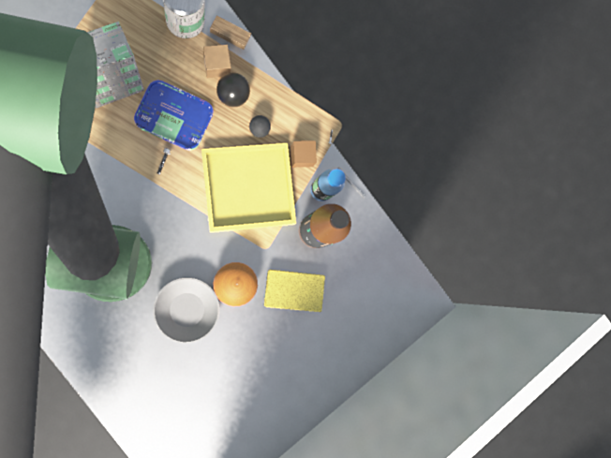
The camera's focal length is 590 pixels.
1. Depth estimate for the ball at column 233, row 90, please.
1.112 m
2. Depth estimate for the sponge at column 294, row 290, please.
1.136 m
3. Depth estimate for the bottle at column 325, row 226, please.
0.999 m
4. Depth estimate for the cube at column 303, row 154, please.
1.145 m
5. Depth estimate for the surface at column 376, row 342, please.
1.180 m
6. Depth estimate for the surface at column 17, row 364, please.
0.442 m
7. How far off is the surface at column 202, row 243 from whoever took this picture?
1.140 m
